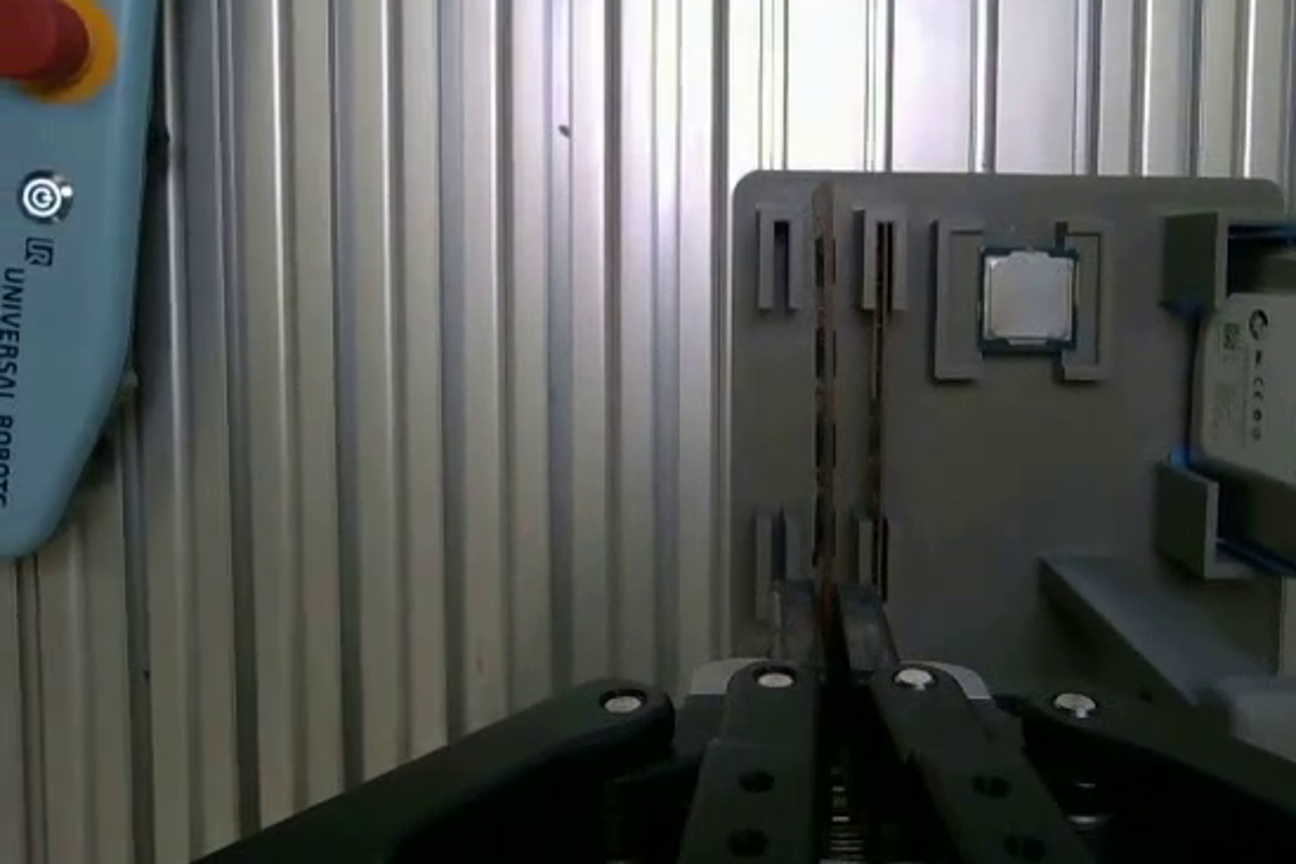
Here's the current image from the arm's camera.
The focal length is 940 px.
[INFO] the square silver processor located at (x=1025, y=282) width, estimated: 3.3 centimeters.
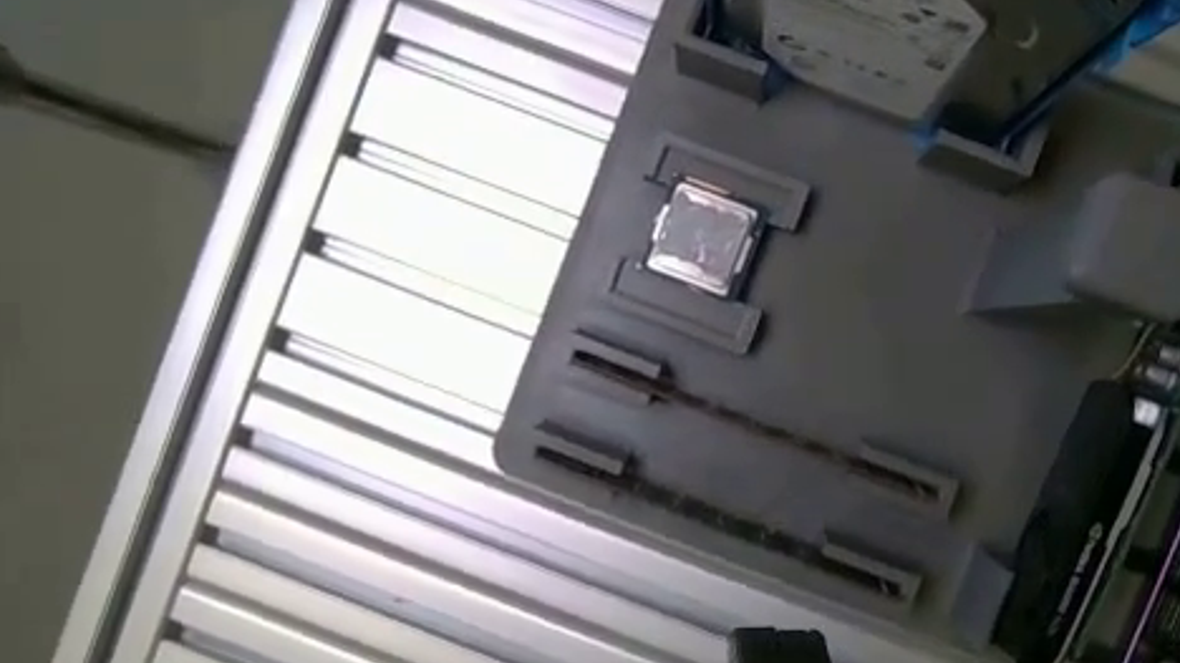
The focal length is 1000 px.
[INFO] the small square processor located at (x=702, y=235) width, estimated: 3.5 centimeters.
